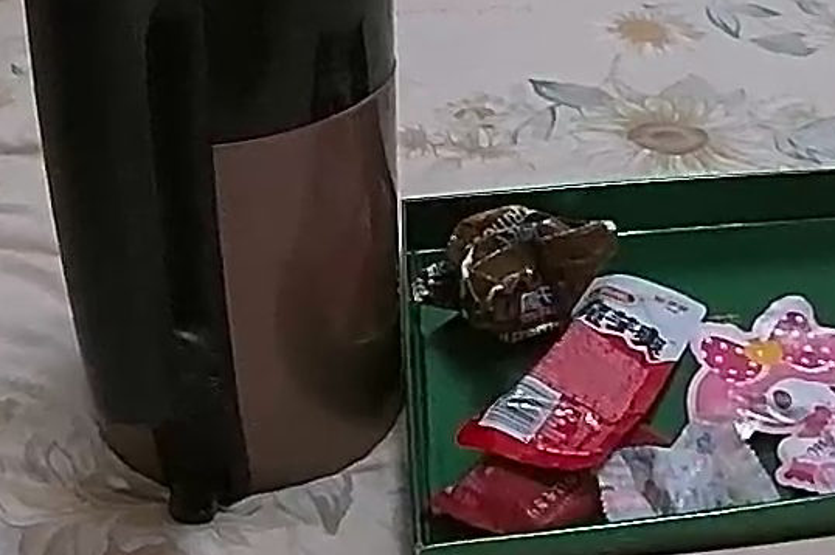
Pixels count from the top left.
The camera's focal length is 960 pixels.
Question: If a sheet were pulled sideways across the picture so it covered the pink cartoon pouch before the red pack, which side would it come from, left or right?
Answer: right

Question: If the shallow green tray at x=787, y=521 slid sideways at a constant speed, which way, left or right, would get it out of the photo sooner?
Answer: right

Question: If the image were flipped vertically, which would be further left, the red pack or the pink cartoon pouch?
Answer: the red pack

